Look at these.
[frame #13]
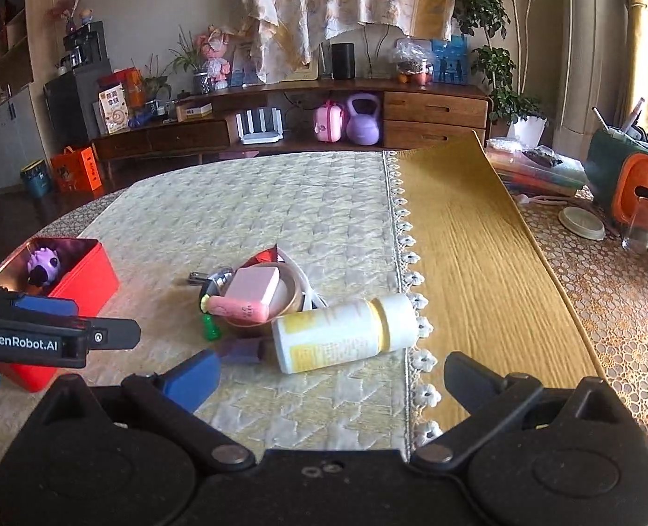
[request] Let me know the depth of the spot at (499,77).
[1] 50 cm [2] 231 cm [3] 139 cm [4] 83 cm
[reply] 3
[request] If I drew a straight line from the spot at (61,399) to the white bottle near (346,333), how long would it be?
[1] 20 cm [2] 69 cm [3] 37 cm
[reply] 1
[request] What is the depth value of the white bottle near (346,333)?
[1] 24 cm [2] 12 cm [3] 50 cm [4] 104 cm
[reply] 1
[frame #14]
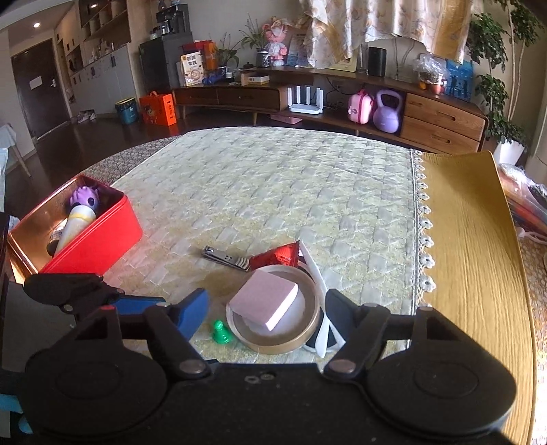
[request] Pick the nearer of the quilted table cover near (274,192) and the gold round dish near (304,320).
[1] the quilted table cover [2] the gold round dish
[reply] 2
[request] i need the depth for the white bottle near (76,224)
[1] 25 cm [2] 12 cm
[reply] 1
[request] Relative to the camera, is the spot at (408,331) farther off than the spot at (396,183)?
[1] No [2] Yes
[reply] 1
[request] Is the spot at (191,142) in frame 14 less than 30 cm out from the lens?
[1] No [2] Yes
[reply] 1
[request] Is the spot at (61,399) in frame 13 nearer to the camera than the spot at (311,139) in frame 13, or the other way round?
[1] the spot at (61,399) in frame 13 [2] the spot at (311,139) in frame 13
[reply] 1
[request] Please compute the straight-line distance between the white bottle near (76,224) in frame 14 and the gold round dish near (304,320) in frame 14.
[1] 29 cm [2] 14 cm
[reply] 1
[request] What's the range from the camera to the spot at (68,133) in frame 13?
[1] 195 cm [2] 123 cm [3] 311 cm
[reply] 1
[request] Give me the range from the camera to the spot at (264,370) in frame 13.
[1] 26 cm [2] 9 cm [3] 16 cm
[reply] 1
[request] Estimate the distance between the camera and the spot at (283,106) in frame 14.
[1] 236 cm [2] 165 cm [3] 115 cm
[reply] 2
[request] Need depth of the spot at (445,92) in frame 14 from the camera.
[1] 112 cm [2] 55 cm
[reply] 1
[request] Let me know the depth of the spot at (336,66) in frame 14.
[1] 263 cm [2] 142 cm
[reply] 2
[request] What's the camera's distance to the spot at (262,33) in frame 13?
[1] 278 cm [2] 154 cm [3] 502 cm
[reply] 2
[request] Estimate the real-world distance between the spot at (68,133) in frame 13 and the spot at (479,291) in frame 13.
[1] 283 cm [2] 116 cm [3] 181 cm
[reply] 1
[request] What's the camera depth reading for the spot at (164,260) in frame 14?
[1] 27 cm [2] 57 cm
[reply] 1
